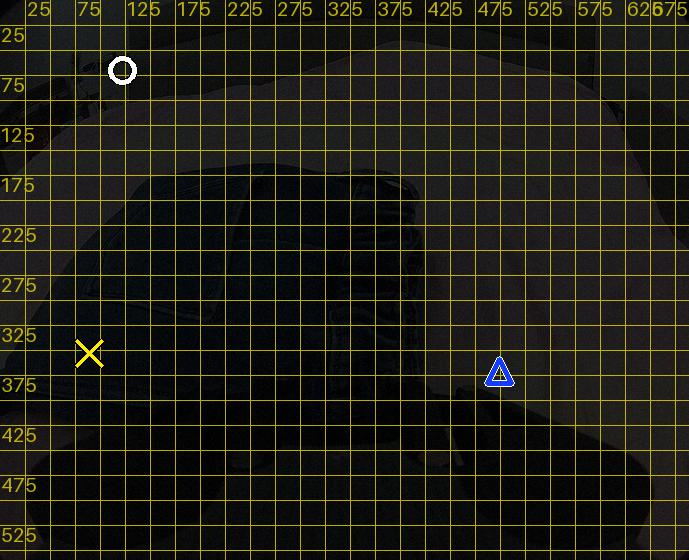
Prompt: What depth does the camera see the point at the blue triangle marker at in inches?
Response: Around 8.2 inches

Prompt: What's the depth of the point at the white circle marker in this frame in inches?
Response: Around 41.9 inches

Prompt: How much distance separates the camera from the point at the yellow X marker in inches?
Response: Around 5.4 inches

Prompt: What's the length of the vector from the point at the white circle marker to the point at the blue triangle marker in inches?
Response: Around 77.0 inches

